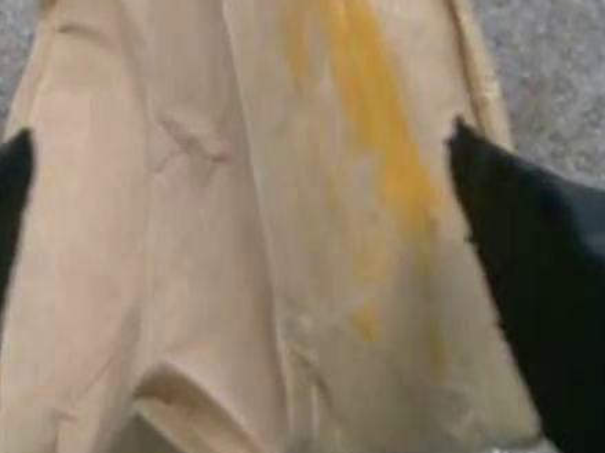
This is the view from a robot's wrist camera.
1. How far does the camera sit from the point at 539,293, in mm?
107 mm.
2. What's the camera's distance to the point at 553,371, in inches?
4.1 in.
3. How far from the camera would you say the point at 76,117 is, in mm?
150 mm.
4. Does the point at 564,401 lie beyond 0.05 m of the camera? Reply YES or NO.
YES.
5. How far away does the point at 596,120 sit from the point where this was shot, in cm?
22.5 cm.
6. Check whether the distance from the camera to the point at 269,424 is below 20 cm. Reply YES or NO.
YES.
